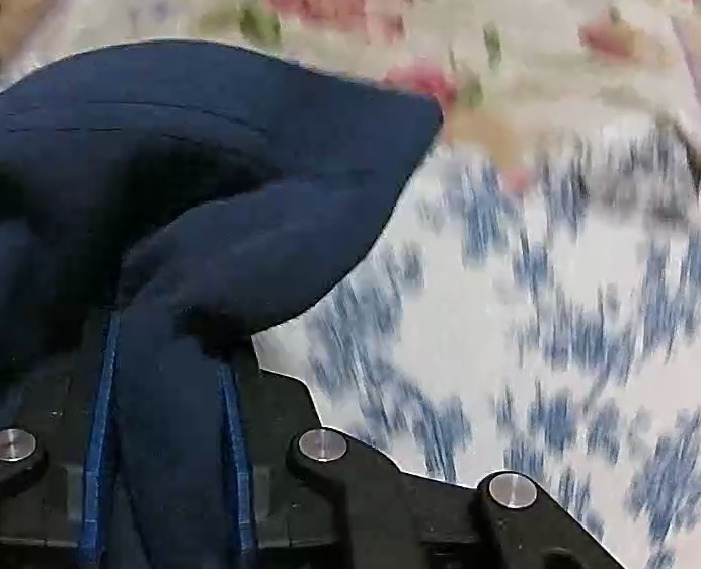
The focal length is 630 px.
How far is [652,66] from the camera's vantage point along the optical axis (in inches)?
31.43

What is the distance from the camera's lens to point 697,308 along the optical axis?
25.0 centimetres

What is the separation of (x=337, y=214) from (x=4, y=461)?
0.258ft

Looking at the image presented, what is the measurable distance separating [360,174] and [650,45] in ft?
2.928

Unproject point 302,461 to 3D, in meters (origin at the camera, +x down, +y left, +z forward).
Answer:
(0.022, 0.005, 0.079)

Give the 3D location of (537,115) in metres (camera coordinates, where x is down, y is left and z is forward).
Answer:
(-0.189, -0.234, 0.727)

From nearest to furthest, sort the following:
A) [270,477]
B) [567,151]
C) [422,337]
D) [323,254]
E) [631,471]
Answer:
1. [270,477]
2. [323,254]
3. [631,471]
4. [422,337]
5. [567,151]

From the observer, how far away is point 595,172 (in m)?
0.656

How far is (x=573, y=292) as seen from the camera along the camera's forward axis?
0.256 meters

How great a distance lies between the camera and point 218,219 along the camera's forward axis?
119 mm

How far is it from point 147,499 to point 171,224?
0.055 m

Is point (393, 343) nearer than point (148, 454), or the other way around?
point (148, 454)

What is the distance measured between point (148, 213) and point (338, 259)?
0.043 meters

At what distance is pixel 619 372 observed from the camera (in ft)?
0.770

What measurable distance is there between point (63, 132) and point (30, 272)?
0.034m

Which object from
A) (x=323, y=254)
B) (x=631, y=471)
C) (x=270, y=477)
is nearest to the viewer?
(x=270, y=477)

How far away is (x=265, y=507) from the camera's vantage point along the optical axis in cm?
7.4

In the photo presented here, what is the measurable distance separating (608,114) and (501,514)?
2.469ft

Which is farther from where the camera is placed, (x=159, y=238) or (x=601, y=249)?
(x=601, y=249)

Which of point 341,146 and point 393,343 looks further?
point 393,343

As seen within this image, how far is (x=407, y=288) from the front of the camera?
0.847 feet

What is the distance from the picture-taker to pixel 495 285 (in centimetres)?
25.9

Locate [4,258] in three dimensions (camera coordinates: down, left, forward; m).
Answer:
(-0.004, 0.077, 0.128)
